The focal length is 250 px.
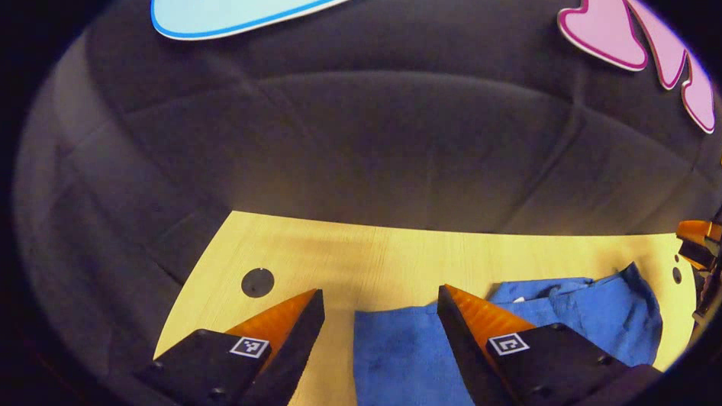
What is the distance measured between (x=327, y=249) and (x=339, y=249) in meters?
0.02

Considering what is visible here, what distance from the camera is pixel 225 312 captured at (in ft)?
1.04

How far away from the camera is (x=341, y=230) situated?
431mm

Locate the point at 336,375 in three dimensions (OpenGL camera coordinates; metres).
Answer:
(-0.038, -0.261, -0.247)

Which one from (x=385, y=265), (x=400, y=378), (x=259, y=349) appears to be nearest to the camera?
(x=259, y=349)

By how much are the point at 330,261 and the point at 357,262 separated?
0.151 ft

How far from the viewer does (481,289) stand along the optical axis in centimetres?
31.9

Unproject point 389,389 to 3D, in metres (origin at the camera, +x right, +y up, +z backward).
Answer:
(0.030, -0.259, -0.213)

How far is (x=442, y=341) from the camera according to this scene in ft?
0.84

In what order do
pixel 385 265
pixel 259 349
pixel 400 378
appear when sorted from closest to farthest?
pixel 259 349 < pixel 400 378 < pixel 385 265

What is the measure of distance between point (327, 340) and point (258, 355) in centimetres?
27.4

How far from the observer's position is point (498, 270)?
13.21 inches

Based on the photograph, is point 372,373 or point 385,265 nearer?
point 372,373

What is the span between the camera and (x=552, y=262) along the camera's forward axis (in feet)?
1.04

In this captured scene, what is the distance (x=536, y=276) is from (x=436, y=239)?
7.60 inches

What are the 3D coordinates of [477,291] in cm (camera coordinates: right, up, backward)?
(17.6, -15.3, -32.0)

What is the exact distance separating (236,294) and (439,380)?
339mm

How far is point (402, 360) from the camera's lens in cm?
24.6

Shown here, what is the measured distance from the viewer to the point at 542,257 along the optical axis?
12.96 inches

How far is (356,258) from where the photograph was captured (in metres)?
0.39

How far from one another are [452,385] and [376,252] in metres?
0.27
